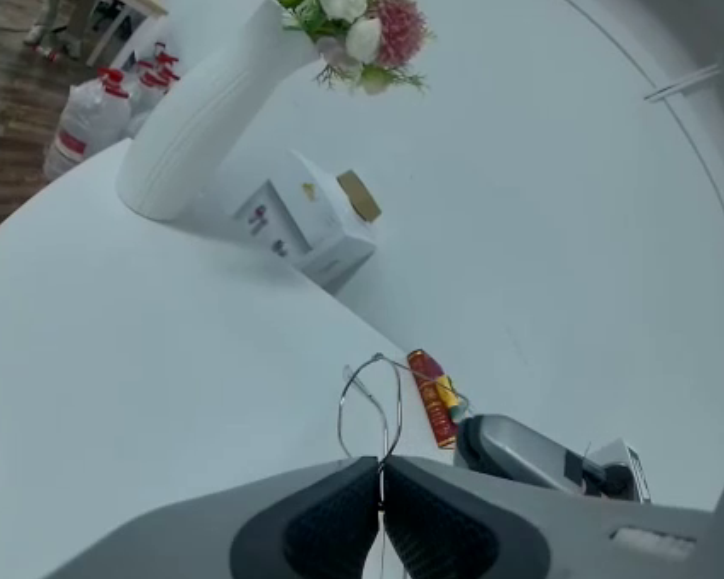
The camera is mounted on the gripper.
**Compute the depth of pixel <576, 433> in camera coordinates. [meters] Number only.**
0.686

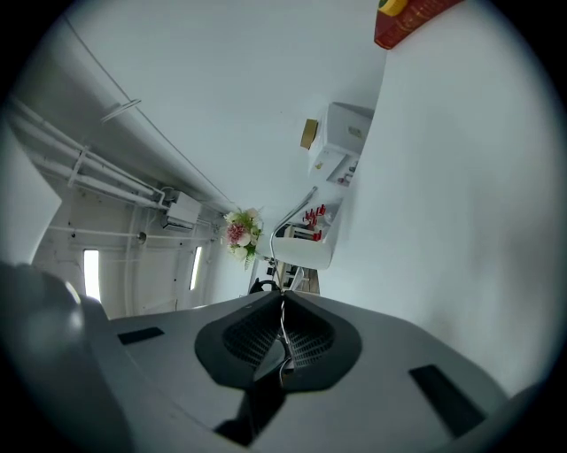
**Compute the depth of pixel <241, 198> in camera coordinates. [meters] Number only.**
2.578

